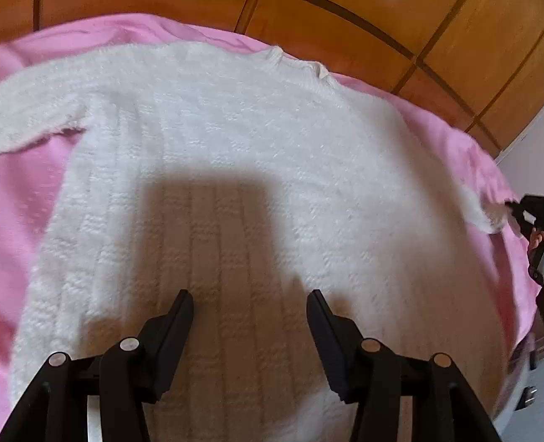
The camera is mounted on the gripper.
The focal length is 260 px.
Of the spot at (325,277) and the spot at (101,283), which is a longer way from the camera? the spot at (325,277)
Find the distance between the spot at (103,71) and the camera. roughly 18.0 centimetres
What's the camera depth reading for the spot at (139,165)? roughly 15.1 centimetres
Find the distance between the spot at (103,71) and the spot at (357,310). roughly 29.9 centimetres
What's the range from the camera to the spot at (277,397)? roughly 10.3 centimetres
